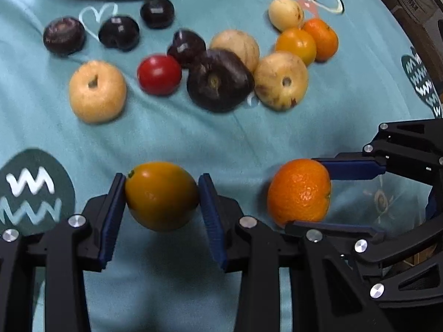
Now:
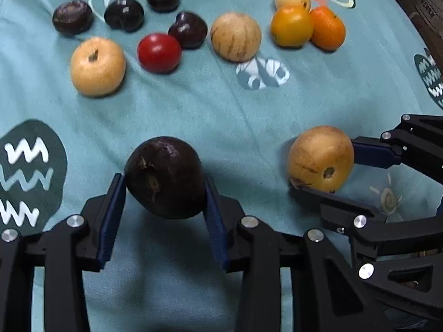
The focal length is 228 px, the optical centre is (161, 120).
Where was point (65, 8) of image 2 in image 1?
[56, 26]
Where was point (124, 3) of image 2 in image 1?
[118, 21]
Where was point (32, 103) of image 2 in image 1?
[30, 130]
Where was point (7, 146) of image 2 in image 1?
[9, 177]
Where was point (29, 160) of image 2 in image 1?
[34, 191]
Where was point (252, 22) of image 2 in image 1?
[250, 39]
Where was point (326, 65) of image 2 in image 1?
[320, 76]
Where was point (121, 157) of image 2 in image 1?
hidden
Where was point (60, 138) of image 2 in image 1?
[64, 166]
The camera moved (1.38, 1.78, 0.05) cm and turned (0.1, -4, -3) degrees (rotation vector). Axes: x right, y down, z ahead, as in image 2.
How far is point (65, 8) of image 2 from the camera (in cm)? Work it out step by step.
Same point in image 1: (56, 26)
Lens distortion: too large to triangulate
Depth by eye ≈ 18.8 cm
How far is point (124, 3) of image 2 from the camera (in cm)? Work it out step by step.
Same point in image 1: (118, 21)
Lens distortion: too large to triangulate
Depth by eye ≈ 17.9 cm
